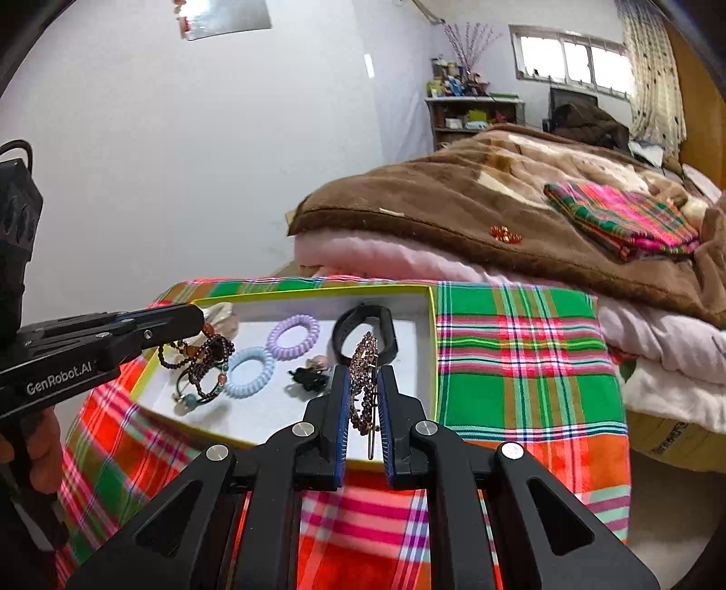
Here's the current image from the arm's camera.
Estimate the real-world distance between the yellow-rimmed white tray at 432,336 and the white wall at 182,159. 38 inches
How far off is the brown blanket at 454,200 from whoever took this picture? 17 inches
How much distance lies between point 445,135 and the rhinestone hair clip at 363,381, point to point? 92 inches
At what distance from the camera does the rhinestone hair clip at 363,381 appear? 5 inches
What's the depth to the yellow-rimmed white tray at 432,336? 8 inches
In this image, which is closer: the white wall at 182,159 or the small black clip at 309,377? the small black clip
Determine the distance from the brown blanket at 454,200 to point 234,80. 38 inches
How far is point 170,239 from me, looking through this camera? 31 inches
